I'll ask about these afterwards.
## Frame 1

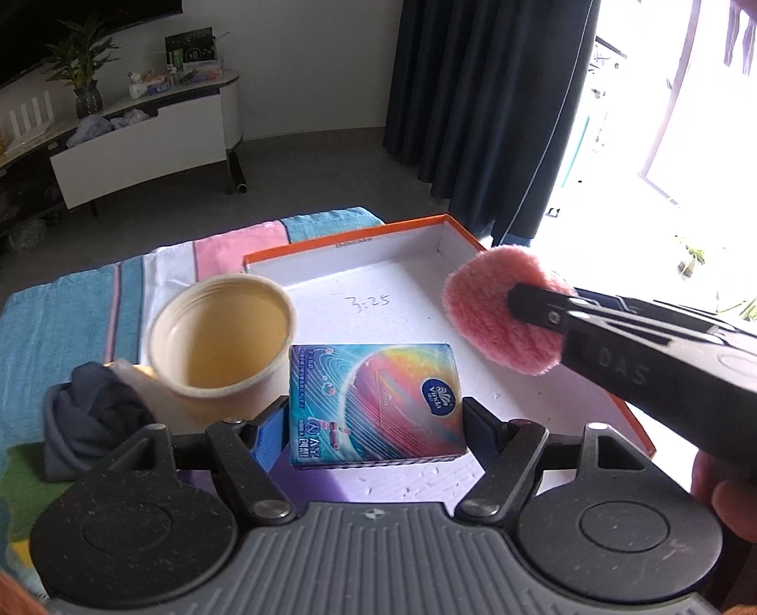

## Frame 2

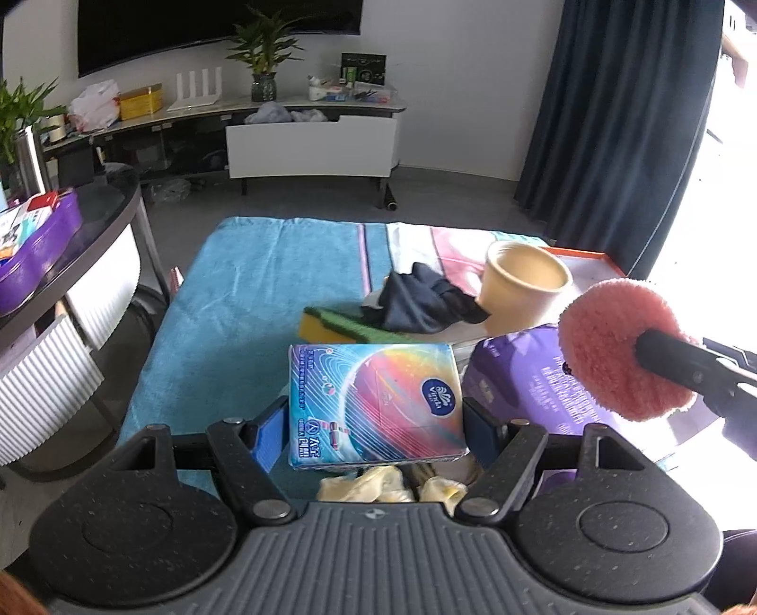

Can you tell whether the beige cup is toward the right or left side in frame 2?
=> Right
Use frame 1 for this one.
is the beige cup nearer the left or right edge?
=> Left
